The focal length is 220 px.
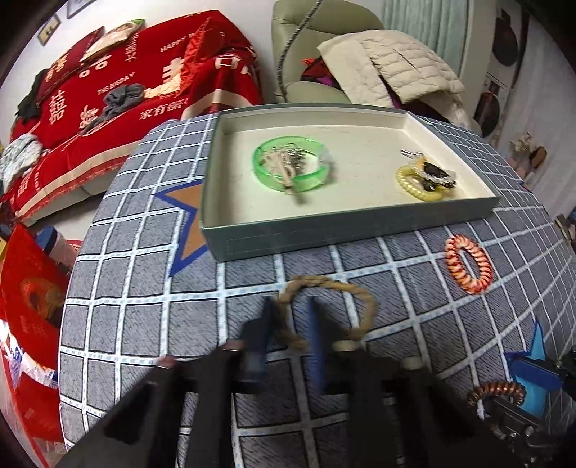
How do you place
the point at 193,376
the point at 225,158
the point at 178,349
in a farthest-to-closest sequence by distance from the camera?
the point at 225,158 > the point at 178,349 > the point at 193,376

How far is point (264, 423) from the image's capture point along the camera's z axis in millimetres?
88

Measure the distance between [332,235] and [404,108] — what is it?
61.6 cm

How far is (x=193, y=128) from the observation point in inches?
11.17

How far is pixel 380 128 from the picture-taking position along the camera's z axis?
28.8cm

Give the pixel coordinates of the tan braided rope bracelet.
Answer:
(334, 306)

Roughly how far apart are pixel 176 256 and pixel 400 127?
0.36 m

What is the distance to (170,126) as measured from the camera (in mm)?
296

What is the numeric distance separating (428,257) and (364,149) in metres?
0.15

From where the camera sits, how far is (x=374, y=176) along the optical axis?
20.4cm

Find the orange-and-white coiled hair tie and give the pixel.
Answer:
(467, 264)

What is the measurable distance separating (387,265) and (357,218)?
42 mm

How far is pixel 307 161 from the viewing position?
0.692ft

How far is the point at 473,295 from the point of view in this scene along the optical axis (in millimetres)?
128

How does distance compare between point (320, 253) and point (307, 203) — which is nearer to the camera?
point (320, 253)

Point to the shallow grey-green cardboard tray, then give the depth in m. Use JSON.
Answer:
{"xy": [324, 230], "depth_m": 0.139}

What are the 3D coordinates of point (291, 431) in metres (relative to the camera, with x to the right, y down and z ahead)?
(0.001, 0.095, 0.086)

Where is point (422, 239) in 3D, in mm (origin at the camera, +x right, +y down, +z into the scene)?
(109, -5, 160)

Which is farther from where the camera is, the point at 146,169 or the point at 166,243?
the point at 146,169

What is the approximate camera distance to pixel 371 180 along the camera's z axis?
0.20m
